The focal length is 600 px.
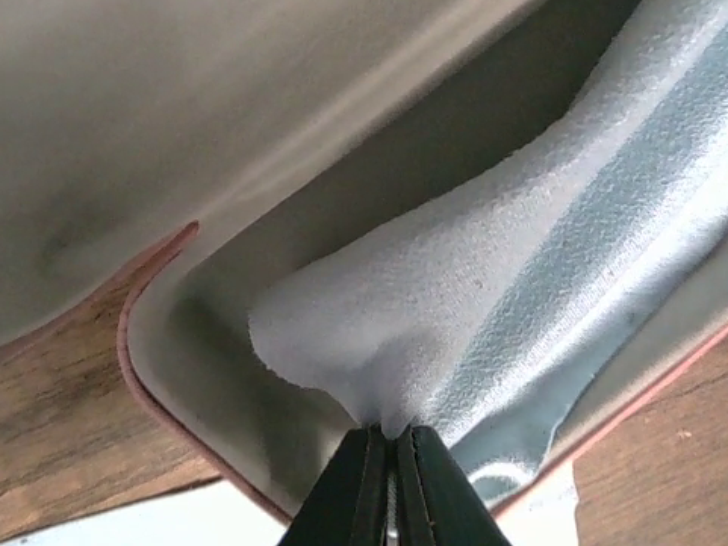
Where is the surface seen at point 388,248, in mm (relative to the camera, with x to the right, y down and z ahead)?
(3, -3, 83)

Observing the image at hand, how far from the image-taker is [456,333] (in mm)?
89

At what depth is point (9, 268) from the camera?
0.279 ft

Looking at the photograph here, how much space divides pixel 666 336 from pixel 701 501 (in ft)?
0.218

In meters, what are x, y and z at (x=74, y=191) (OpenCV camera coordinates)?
(-0.040, -0.011, 0.083)

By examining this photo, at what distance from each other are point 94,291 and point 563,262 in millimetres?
72

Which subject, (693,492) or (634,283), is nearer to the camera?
(634,283)

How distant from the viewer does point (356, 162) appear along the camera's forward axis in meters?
0.089

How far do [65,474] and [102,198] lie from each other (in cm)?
5.1

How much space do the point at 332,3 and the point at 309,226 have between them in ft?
0.106

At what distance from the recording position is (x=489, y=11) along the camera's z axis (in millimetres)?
82

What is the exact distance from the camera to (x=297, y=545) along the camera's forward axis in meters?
0.060

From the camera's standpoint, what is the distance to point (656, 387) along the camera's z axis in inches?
3.96

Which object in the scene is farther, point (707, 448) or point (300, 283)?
point (707, 448)

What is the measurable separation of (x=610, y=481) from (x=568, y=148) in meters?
0.085

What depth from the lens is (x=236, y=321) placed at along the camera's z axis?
0.095 m

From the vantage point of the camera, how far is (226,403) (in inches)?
3.77

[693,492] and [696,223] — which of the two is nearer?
[696,223]

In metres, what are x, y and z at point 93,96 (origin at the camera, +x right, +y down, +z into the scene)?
(-0.036, -0.024, 0.079)

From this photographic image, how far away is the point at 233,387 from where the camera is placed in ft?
0.316
